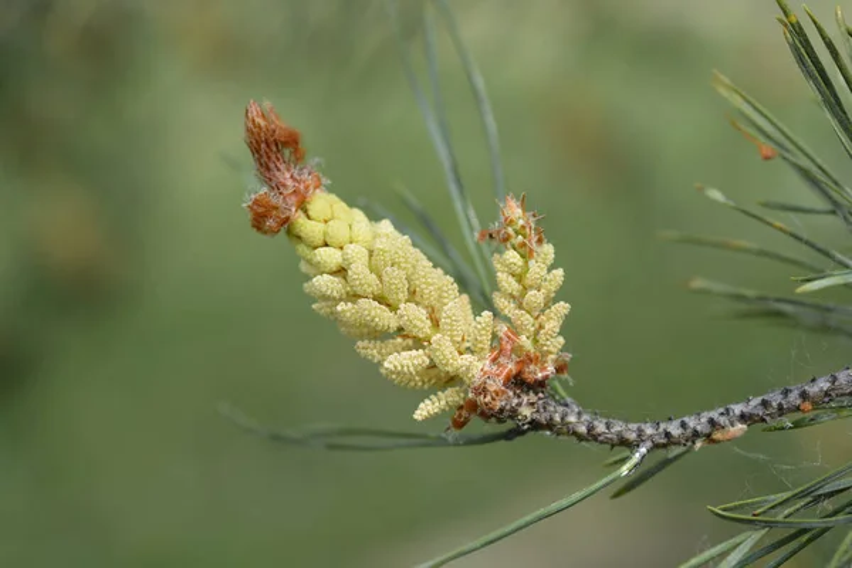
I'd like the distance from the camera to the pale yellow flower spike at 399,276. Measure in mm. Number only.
120
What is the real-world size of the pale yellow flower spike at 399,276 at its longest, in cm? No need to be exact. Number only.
4
